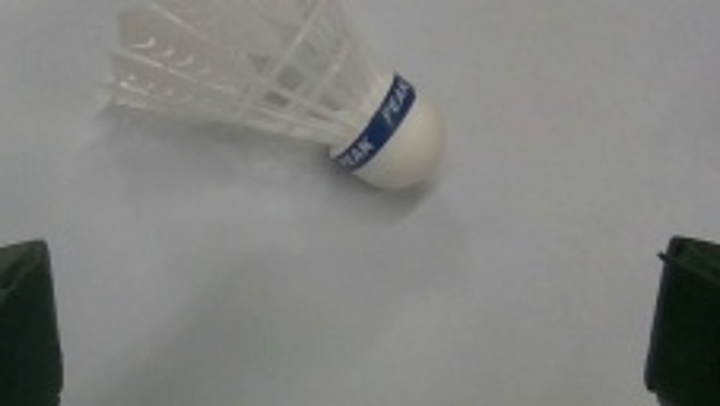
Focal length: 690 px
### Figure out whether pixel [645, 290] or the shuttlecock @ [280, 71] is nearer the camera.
The shuttlecock @ [280, 71].

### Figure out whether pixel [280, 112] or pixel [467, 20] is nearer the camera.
Pixel [280, 112].

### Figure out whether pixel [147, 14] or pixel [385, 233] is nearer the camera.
Pixel [147, 14].

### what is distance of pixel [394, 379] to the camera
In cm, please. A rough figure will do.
Approx. 16 centimetres.

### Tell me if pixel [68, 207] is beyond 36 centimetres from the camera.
Nope.

